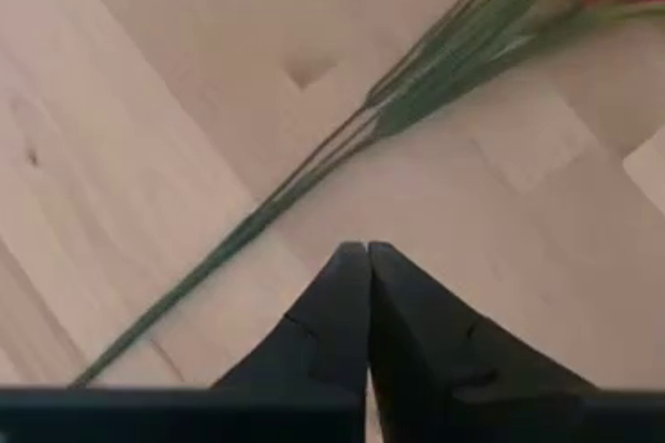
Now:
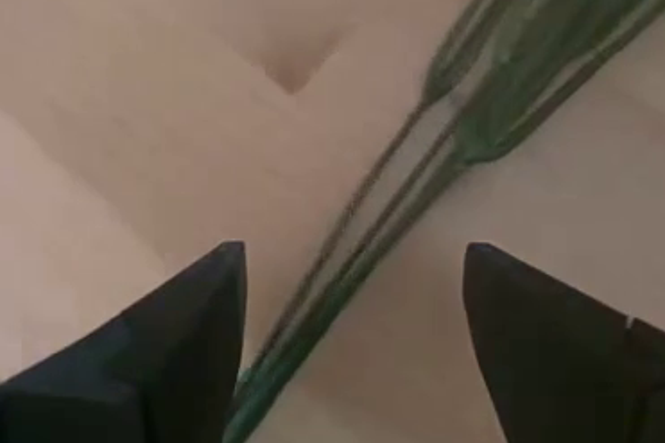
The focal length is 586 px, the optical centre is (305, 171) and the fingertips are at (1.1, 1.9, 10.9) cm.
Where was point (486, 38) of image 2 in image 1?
[399, 83]
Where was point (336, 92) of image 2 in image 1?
[322, 92]
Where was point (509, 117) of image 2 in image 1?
[400, 118]
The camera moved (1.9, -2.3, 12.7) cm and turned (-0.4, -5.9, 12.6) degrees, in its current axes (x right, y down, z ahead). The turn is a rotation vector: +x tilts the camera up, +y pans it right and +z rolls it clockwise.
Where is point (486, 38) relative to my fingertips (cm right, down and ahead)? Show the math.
Match in image 1: (399, 83)
Lens distortion: small
With the camera's turn undone = (399, 83) rotated by (0.4, 5.9, -12.6) degrees = (439, 52)
Disparity in x = 439 - 486 = -47 px
Pixels from centre = 439 - 305 = 134 px
Depth = (focal length × move right - pixels from centre × move ahead) / disparity = (586 × 1.9 - 134 × 12.7) / (-47) = (1113.4 - 1701.8) / (-47) = -588.4 / (-47) = 12.5 cm
Right of the camera = (x - centre x) × depth / focal length = (486 - 305) × 12.5 / 586 = 3.9 cm
Down from the camera = (y - centre y) × depth / focal length = (38 - 171) × 12.5 / 586 = -2.8 cm
Offset = (right, down, depth) - fingertips = (3.9, -2.8, 12.5) - (1.1, 1.9, 10.9) = (2.8, -4.7, 1.6) cm
Would the fingertips close on that exact spot? no
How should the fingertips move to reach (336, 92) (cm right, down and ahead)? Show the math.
Match in image 1: (322, 92)
Lens distortion: small
With the camera's turn undone = (322, 92) rotated by (0.4, 5.9, -12.6) degrees = (364, 79)
Disparity in x = 364 - 336 = 28 px
Pixels from centre = 364 - 305 = 59 px
Depth = (focal length × move right - pixels from centre × move ahead) / disparity = (586 × 1.9 - 59 × 12.7) / 28 = (1113.4 - 749.3) / 28 = 364.1 / 28 = 13.0 cm
Right of the camera = (x - centre x) × depth / focal length = (336 - 305) × 13.0 / 586 = 0.7 cm
Down from the camera = (y - centre y) × depth / focal length = (92 - 171) × 13.0 / 586 = -1.8 cm
Offset = (right, down, depth) - fingertips = (0.7, -1.8, 13.0) - (1.1, 1.9, 10.9) = (-0.4, -3.7, 2.1) cm
Would the fingertips close on that exact spot? no
